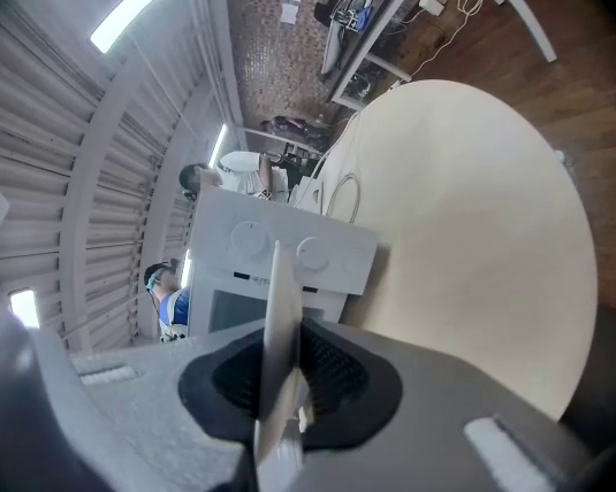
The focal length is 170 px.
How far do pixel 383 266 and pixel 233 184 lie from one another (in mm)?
1209

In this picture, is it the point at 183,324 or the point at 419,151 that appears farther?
the point at 183,324

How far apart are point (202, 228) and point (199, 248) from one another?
23 mm

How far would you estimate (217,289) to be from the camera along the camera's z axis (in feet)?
0.660

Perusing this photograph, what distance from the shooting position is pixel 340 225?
0.199 metres

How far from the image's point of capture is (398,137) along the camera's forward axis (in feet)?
0.802

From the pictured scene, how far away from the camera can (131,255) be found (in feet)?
6.305

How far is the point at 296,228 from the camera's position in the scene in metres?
0.188

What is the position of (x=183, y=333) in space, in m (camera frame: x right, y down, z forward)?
(-0.577, 0.427, 0.660)

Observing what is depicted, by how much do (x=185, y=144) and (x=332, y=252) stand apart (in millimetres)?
3298

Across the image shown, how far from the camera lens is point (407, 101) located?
225 mm

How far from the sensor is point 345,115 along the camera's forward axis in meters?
2.684

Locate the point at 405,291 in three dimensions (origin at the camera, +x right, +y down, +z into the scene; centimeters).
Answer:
(11.6, 5.4, 19.2)

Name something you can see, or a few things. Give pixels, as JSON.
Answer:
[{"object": "plate", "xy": [272, 325]}]

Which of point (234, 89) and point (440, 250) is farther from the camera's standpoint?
point (234, 89)

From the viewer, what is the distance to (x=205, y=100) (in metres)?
2.186

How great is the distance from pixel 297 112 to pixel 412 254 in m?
4.329

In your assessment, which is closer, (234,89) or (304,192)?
(304,192)
